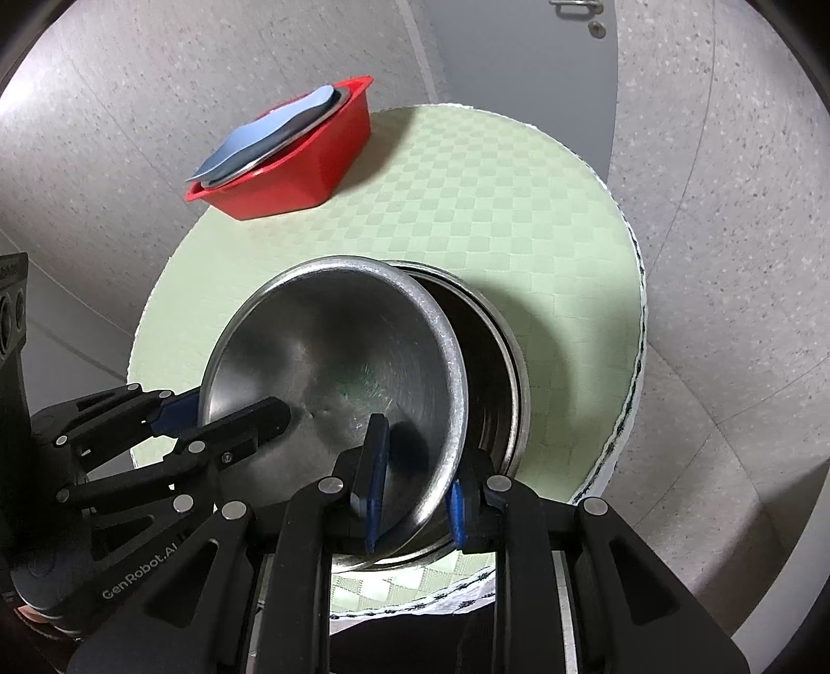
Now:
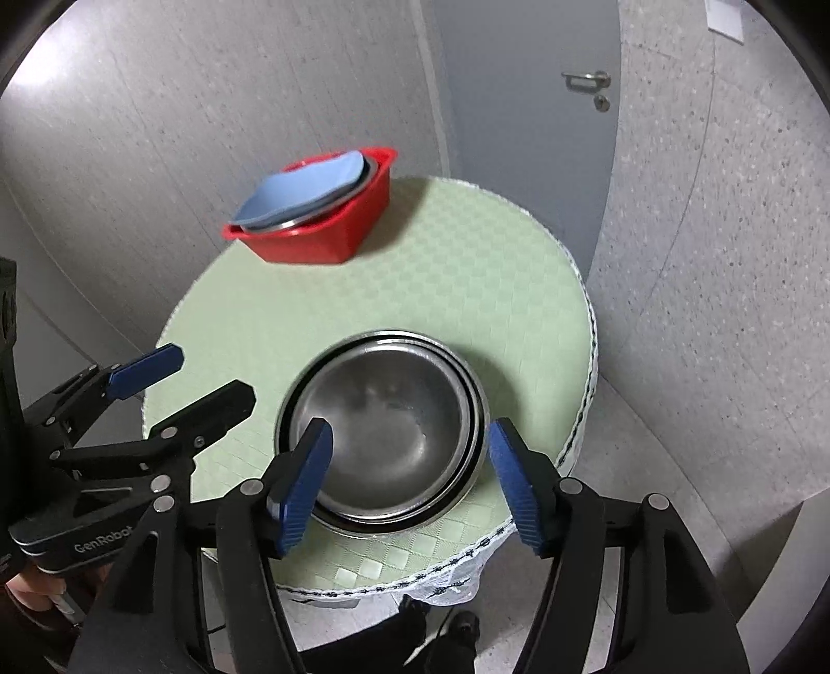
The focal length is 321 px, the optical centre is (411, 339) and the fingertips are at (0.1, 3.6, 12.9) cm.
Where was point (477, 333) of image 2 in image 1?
[492, 264]
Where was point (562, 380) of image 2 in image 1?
[610, 317]
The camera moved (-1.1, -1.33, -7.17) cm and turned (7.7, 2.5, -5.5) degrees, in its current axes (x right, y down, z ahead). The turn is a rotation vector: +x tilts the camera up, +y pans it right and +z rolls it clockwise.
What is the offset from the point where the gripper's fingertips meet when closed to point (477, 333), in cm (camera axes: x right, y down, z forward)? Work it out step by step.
Match in image 1: (492, 264)
Lens distortion: too large to triangulate
Depth by eye ≈ 29.8 cm
Right of the camera = (x − centre x) × depth ÷ focal length = (477 − 411) × 29.8 ÷ 321 = 6.1 cm
Down from the camera = (y − centre y) × depth ÷ focal length = (333 − 339) × 29.8 ÷ 321 = -0.6 cm
Offset = (right, down, depth) − fingertips = (6.1, -0.6, 29.8) − (0.1, 3.6, 12.9) = (6.0, -4.2, 16.9) cm
Between the fingers? no
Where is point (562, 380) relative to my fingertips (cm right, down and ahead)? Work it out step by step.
Match in image 1: (610, 317)
Lens distortion: too large to triangulate
Depth by eye ≈ 25.2 cm
Right of the camera ≈ 12.9 cm
Down from the camera ≈ 3.5 cm
Offset = (right, down, depth) − fingertips = (12.9, 3.5, 25.2) − (0.1, 3.6, 12.9) = (12.8, -0.1, 12.3) cm
Between the fingers? no
